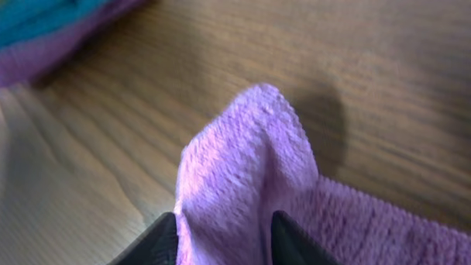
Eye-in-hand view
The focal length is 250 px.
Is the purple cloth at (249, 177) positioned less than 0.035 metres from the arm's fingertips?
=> yes
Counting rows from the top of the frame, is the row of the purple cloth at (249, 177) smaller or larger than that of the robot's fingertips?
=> smaller
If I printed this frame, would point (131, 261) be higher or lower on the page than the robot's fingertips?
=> lower
